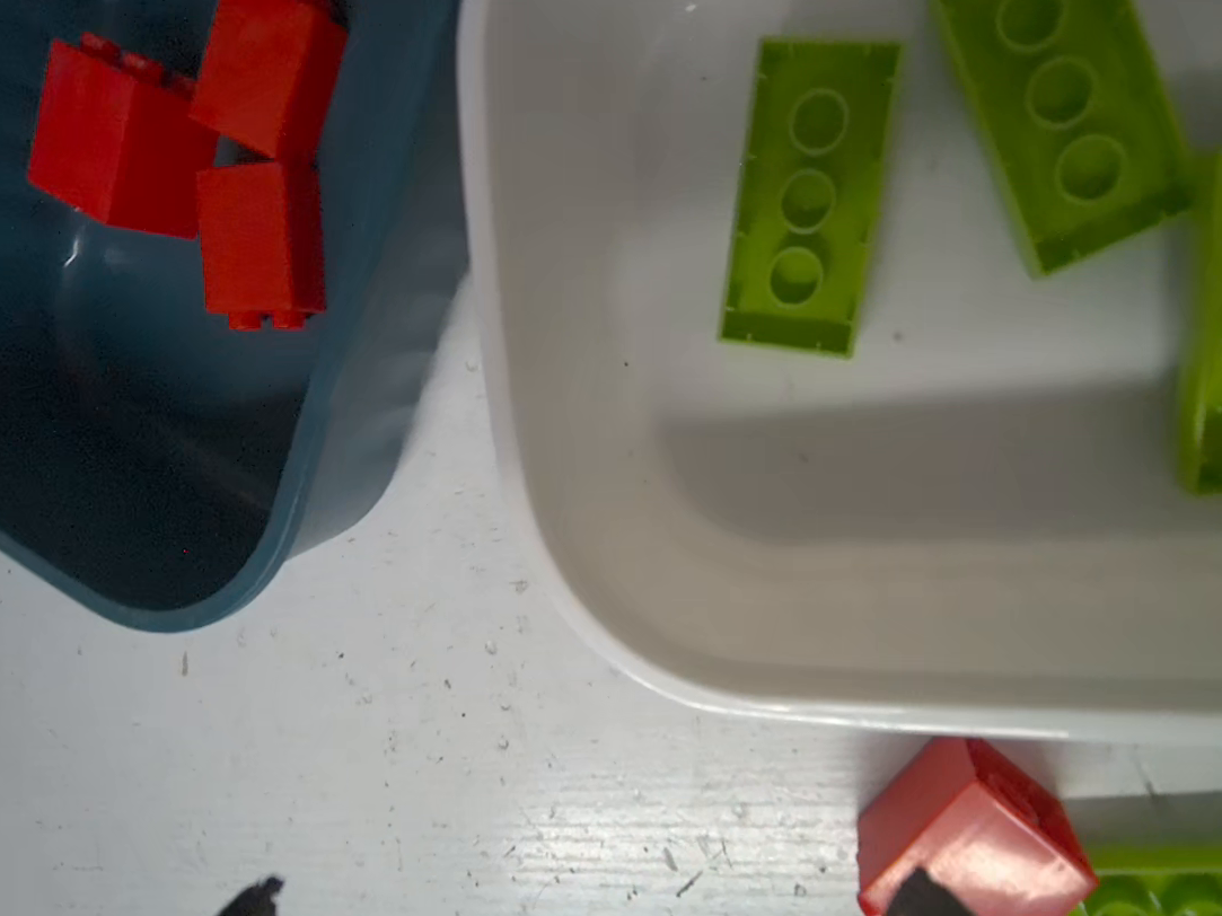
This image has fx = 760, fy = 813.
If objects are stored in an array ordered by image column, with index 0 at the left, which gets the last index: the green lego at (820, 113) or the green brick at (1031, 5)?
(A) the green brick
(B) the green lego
A
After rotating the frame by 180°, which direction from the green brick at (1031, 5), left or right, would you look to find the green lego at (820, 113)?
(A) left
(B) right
B
